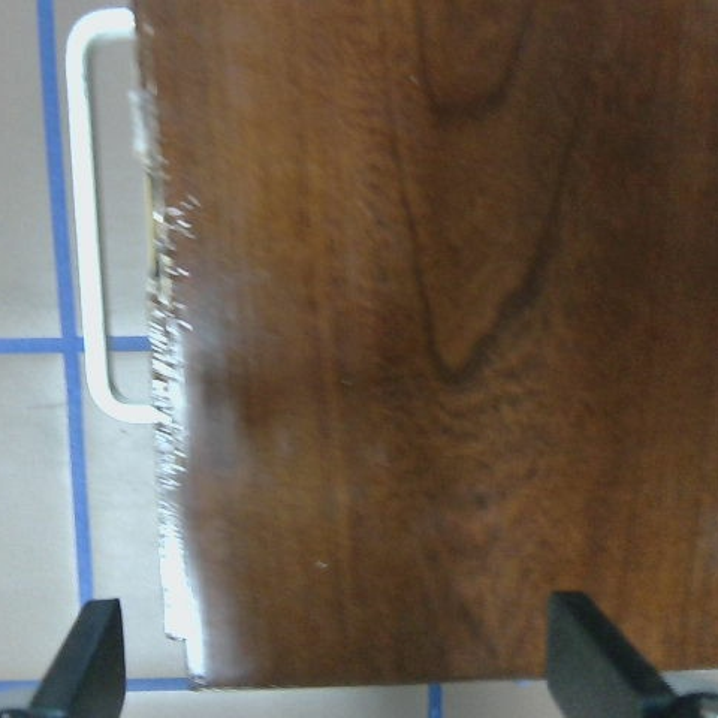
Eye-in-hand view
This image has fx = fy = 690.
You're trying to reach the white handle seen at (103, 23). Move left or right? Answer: left
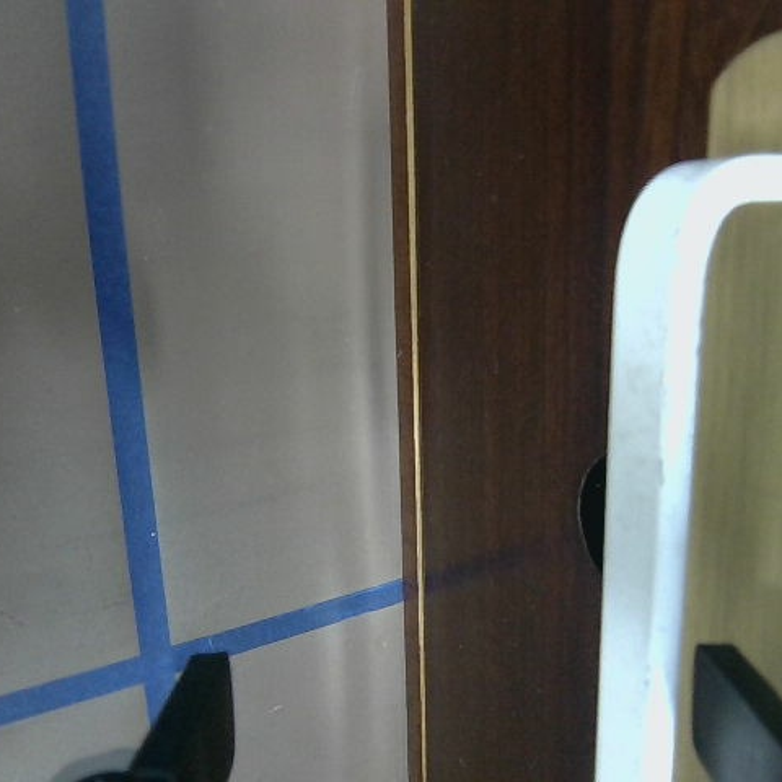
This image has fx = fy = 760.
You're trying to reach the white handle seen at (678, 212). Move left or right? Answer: right
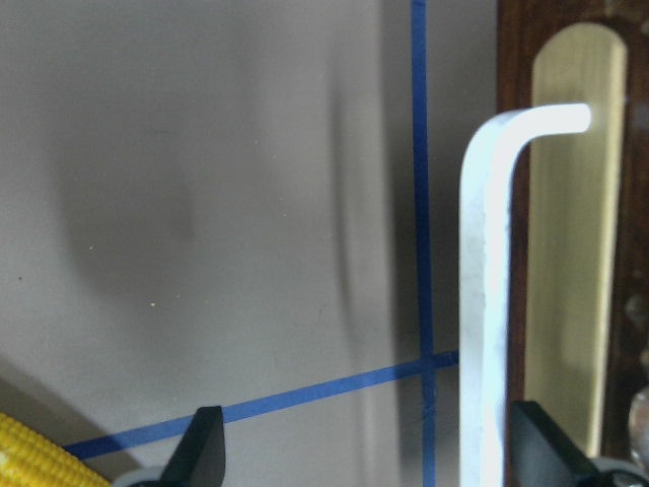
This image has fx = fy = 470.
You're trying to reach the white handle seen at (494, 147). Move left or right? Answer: right
